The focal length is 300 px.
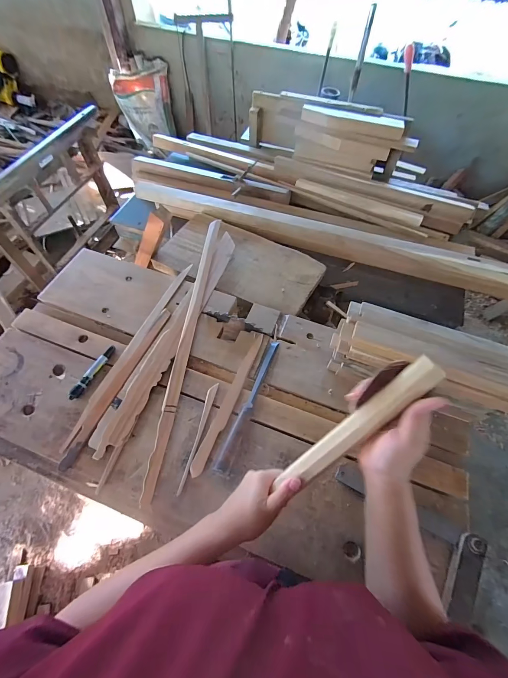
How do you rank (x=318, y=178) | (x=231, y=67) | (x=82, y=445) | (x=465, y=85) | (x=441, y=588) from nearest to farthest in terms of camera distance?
(x=441, y=588)
(x=82, y=445)
(x=318, y=178)
(x=465, y=85)
(x=231, y=67)

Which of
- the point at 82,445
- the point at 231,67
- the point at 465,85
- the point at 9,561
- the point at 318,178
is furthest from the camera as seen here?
the point at 231,67

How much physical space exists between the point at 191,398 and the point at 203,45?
80.62 inches

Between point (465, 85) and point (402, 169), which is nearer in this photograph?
point (402, 169)

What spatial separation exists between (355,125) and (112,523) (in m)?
1.666

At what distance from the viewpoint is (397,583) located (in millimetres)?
331

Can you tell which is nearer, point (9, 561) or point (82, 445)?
point (82, 445)

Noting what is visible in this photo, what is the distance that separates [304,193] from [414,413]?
0.876m

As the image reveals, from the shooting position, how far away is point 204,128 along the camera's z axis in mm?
1976

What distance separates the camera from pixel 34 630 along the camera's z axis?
0.901 ft

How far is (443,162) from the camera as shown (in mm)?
1673

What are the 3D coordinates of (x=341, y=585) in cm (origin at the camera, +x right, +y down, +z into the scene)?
(8.1, 22.8, 28.0)

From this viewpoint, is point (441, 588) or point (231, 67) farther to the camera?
point (231, 67)

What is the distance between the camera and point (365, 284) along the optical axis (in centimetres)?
91.8

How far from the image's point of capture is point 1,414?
60.1 cm

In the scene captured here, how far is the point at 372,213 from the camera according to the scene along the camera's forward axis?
0.964 meters

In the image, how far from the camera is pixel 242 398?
630mm

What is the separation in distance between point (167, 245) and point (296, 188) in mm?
462

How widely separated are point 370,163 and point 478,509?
1.416 m

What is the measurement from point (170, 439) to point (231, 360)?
0.205m

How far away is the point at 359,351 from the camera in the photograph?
56.5cm

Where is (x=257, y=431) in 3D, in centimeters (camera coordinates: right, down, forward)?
(0.7, 18.6, 60.4)

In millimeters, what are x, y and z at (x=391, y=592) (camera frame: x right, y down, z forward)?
(151, 279, 332)
